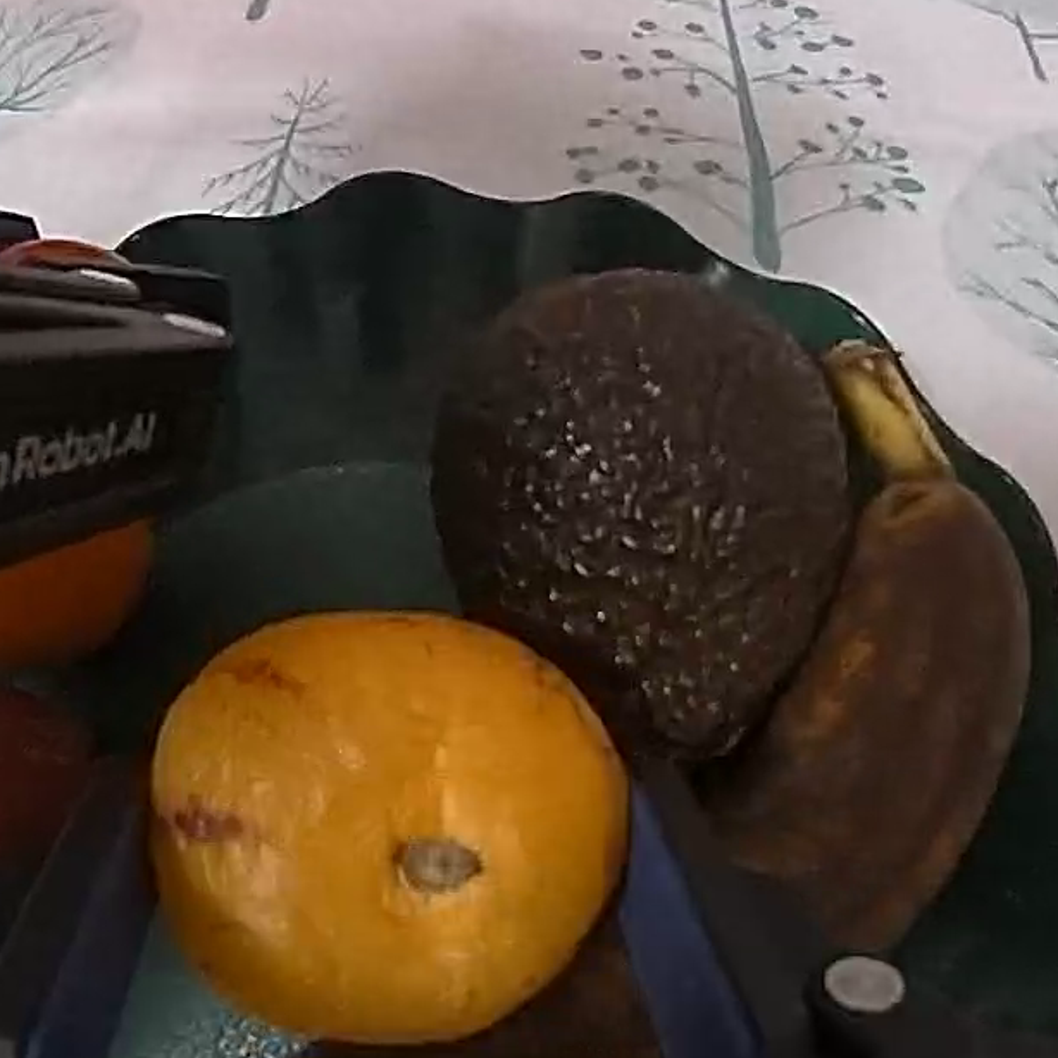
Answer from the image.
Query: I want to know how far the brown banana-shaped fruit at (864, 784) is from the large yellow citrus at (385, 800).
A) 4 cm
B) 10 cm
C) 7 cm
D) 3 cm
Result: C) 7 cm
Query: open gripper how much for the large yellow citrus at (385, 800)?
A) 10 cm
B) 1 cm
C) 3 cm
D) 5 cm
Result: D) 5 cm
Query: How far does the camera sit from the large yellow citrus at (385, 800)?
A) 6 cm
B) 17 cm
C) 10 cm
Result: C) 10 cm
